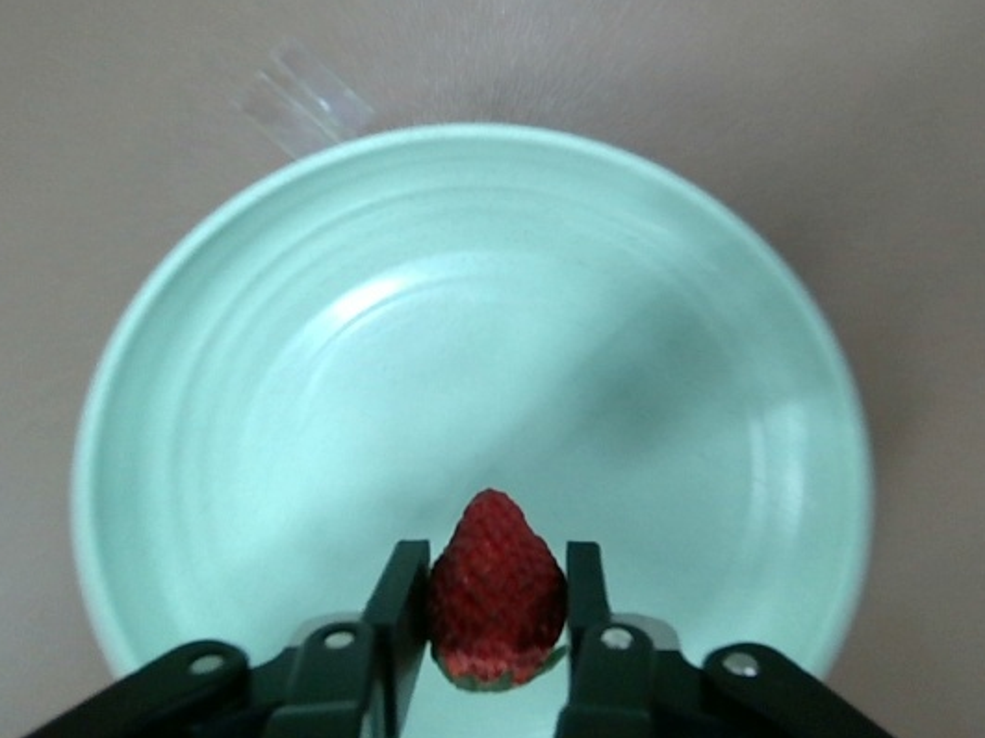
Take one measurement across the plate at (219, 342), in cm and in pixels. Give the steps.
Real span ≈ 18.8 cm
Edges: (86, 399), (858, 401)
Span in pixels = sqrt((858 - 86)^2 + (401 - 399)^2) = 772 px
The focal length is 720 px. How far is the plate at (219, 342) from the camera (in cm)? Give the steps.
Depth = focal length * real span / span in pixels = 720 * 18.8 / 772 = 17.5 cm
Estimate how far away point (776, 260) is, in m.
0.18
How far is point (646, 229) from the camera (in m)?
0.18
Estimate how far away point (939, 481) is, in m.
0.21
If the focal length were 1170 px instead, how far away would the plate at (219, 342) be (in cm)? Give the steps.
Depth = focal length * real span / span in pixels = 1170 * 18.8 / 772 = 28.5 cm
